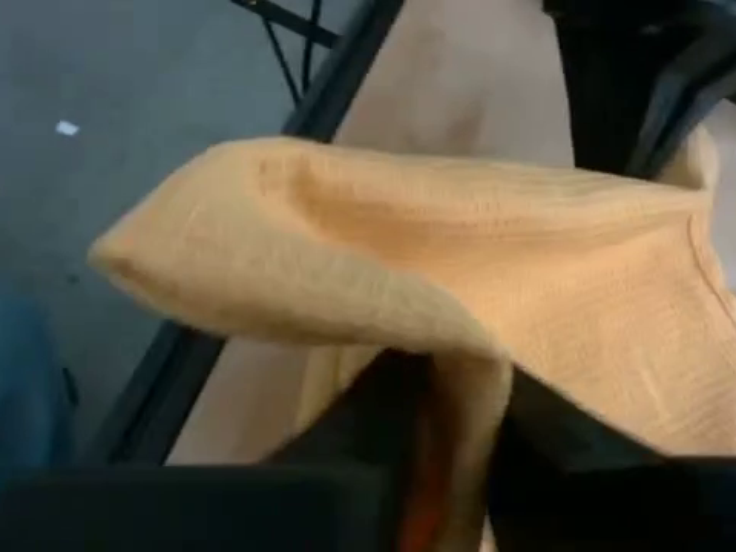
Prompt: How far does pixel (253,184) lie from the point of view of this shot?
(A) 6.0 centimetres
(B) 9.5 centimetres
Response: B

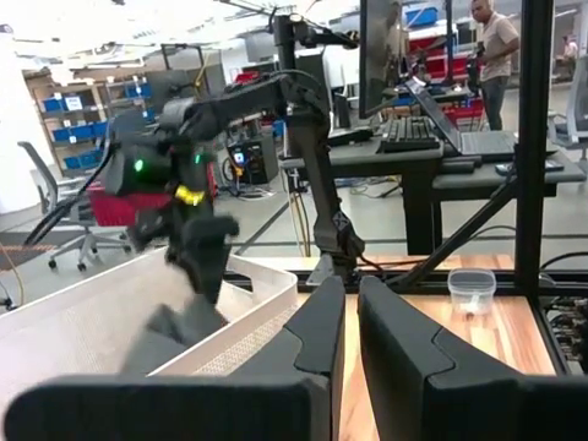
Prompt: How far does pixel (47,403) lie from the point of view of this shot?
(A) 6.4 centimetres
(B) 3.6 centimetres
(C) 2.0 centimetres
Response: B

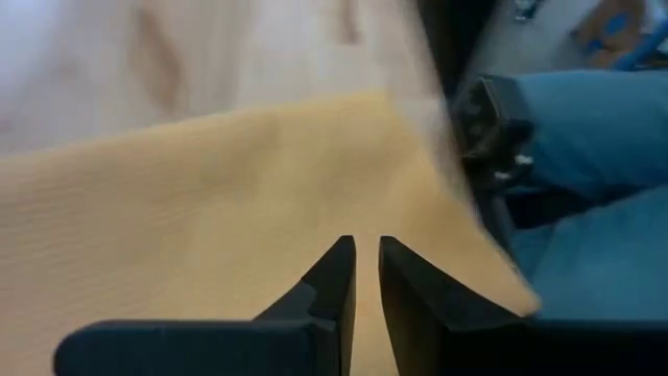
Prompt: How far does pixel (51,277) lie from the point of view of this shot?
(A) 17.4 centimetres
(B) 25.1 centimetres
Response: A

